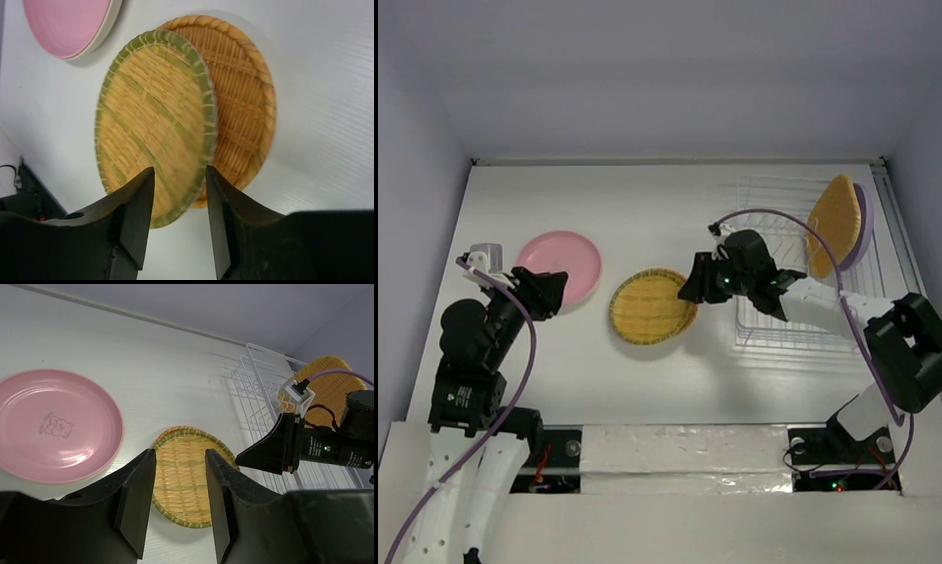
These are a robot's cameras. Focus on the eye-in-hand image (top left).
The approach-axis offset between the TCP and the orange woven plate located at 248,93 is 0.06 m.
The forward offset of the green-rimmed yellow woven plate located at 152,117 from the gripper's fingertips along the tool axis is 0.08 m.
